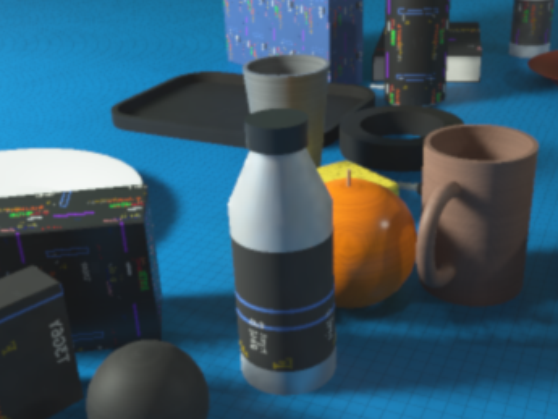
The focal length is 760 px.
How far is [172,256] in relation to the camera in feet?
1.77

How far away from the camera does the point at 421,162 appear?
0.66 metres

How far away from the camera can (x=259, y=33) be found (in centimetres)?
96.2

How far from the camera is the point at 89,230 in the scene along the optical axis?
1.337ft

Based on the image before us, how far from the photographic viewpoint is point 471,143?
485 millimetres

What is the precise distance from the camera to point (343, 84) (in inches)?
33.68

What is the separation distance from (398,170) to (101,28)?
0.79 m

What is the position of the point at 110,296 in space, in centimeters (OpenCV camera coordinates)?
(-9.5, 4.9, 42.6)

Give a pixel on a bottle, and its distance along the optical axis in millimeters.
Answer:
(283,258), 361 millimeters

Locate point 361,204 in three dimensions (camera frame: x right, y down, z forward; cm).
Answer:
(4.7, -0.3, 43.5)

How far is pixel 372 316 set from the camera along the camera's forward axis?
46.0 cm

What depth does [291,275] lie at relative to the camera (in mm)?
366
